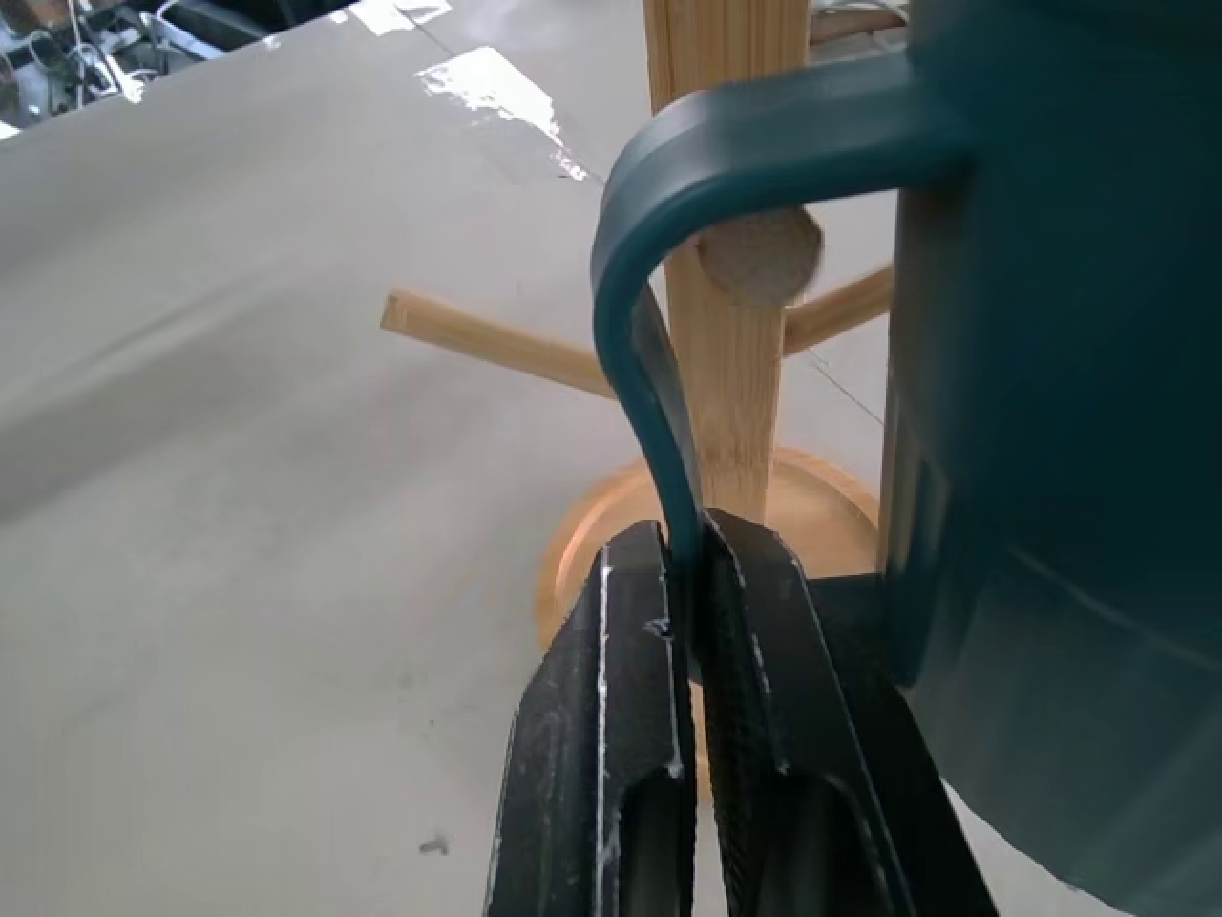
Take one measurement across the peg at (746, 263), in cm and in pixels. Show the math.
True span ≈ 1.3 cm
Endpoints: (705, 272), (821, 248)
Span in the image = √((821 - 705)² + (272 - 248)²) = 118 px
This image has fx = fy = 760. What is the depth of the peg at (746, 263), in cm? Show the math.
Depth = focal length × true span / span in the image = 760 × 1.3 / 118 = 8.4 cm
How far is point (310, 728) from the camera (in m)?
0.237
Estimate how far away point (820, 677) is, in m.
0.065
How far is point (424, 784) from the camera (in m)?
0.223
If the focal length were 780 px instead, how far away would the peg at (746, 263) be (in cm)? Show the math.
Depth = focal length × true span / span in the image = 780 × 1.3 / 118 = 8.6 cm
